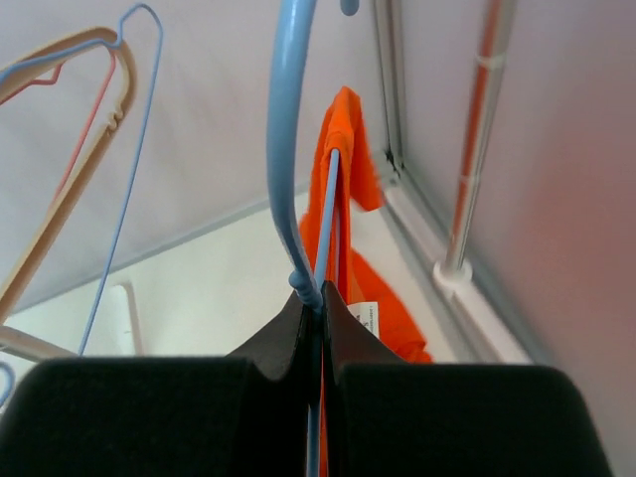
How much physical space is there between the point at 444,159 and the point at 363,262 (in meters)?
0.197

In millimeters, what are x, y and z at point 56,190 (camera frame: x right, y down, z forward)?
(-392, -75, 565)

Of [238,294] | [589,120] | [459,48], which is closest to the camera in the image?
[589,120]

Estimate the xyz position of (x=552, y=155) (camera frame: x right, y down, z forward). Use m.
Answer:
(0.195, -0.073, 0.327)

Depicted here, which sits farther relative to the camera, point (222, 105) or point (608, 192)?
point (222, 105)

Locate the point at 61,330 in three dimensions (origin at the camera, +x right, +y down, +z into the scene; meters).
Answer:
(-0.465, 0.159, 0.683)

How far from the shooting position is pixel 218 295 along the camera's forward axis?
0.649 metres

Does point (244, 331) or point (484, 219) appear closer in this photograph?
point (484, 219)

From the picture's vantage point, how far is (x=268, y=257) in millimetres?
664

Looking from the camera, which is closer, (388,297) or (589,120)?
(589,120)

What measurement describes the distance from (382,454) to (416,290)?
0.570 meters

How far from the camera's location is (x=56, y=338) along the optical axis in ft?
2.221

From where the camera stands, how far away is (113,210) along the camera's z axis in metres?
0.633

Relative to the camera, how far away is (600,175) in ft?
0.933

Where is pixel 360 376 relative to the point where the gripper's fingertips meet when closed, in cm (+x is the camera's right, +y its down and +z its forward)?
(0.5, -0.5, -11.5)

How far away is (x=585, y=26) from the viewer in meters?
0.250

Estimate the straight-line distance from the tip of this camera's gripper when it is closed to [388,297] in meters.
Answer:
0.440

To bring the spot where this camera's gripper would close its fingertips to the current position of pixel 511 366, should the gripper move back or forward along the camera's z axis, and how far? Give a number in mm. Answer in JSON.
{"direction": "back", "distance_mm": 115}

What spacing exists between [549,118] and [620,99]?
68 mm

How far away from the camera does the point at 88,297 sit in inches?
27.81

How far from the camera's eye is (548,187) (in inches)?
13.85

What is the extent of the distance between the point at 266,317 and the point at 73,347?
35.0 cm

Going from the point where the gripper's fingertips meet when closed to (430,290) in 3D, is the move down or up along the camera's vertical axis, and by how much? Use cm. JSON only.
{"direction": "down", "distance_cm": 5.7}

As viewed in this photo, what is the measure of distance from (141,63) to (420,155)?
436mm

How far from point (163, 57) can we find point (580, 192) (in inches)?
18.71

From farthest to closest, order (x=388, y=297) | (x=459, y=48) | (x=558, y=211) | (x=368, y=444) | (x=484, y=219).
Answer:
(x=388, y=297)
(x=484, y=219)
(x=459, y=48)
(x=558, y=211)
(x=368, y=444)

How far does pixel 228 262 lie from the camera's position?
0.677 metres
